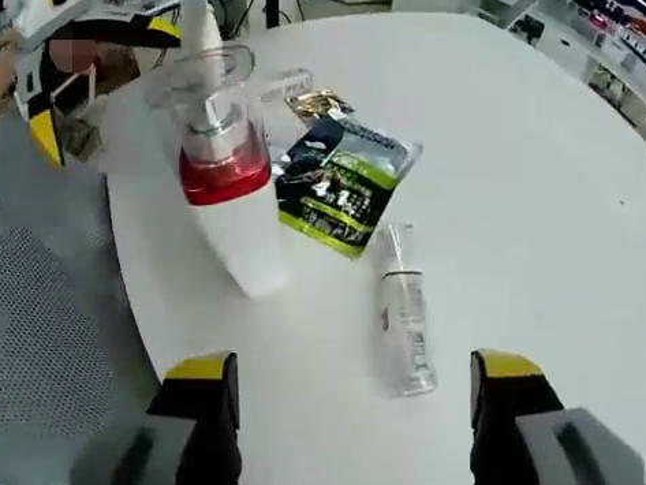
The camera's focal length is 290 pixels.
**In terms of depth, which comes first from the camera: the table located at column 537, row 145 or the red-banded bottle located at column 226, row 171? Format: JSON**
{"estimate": "red-banded bottle"}

